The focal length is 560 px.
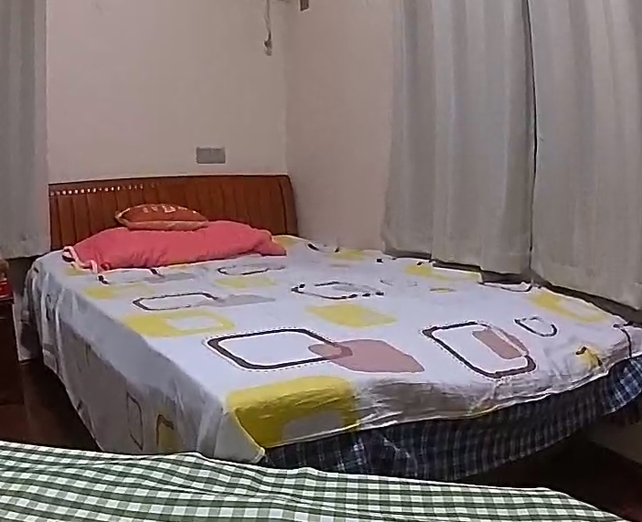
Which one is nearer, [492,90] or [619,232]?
[619,232]

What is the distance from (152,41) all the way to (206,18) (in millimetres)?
354

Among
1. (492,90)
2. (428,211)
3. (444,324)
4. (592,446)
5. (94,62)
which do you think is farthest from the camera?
(94,62)

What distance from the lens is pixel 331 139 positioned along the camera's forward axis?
9.865 feet

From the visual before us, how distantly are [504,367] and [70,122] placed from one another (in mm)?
2358

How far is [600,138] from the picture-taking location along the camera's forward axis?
164.1cm

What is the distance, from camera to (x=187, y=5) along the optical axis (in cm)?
288.7

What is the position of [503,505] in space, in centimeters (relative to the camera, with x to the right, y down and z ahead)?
(25.3, 30.5, 66.6)

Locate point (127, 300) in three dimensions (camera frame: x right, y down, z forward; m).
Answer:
(-0.538, 0.100, 1.505)

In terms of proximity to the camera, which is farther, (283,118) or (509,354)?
(283,118)

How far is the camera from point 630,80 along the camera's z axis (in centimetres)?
151.1

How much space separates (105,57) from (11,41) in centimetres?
52.5

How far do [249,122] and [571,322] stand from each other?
7.308ft

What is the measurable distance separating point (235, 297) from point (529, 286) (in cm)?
104.3

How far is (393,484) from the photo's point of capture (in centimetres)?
71.9

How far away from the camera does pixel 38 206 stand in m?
2.387

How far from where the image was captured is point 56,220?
2506 millimetres

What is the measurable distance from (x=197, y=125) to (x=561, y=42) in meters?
1.968

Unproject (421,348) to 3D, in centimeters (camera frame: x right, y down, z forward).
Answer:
(20.9, 17.5, 114.3)

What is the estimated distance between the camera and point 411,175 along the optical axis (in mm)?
2392

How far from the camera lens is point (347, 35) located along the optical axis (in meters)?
2.822

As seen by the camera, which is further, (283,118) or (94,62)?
(283,118)

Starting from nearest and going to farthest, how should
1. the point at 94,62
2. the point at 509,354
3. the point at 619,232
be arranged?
the point at 509,354
the point at 619,232
the point at 94,62
